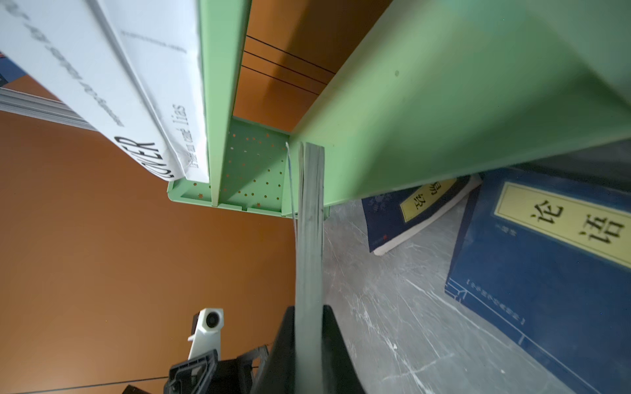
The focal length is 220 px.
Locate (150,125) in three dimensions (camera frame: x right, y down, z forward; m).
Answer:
(-0.089, -0.035, 0.125)

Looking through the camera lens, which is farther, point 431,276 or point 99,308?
point 99,308

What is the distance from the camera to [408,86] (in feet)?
0.64

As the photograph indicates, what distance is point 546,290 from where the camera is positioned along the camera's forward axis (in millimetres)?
173

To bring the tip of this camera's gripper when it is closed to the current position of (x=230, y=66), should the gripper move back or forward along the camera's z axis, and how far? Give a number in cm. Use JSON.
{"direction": "back", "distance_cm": 2.0}

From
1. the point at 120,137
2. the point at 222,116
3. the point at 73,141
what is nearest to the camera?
the point at 222,116

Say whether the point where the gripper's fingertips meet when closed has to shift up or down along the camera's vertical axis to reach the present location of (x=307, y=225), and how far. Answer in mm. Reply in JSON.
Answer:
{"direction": "up", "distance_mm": 38}

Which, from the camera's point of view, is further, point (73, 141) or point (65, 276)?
point (73, 141)

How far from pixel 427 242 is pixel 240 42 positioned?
31.1 centimetres

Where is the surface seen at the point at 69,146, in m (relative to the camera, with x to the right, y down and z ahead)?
(-0.683, -0.119, 0.634)

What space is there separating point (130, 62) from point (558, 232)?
0.922 feet

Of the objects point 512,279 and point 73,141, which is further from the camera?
point 73,141

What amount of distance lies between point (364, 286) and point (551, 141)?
350mm

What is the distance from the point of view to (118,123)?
0.13 metres

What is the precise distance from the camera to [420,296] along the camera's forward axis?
0.960ft

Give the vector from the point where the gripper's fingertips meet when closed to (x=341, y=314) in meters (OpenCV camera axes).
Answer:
(0.069, 0.184, 0.356)

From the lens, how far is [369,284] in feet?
1.27

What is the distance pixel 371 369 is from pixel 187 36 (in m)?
0.44

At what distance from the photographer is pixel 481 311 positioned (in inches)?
8.41

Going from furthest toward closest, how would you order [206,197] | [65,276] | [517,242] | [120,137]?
1. [65,276]
2. [206,197]
3. [517,242]
4. [120,137]

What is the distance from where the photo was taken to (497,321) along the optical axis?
0.20 meters

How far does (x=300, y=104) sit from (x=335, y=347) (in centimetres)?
62.1

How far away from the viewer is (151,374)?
54.9cm

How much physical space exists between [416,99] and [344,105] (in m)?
0.13

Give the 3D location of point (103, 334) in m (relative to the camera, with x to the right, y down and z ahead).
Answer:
(-0.497, 0.327, 0.538)

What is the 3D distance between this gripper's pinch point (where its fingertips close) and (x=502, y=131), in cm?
13.8

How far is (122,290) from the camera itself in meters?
0.58
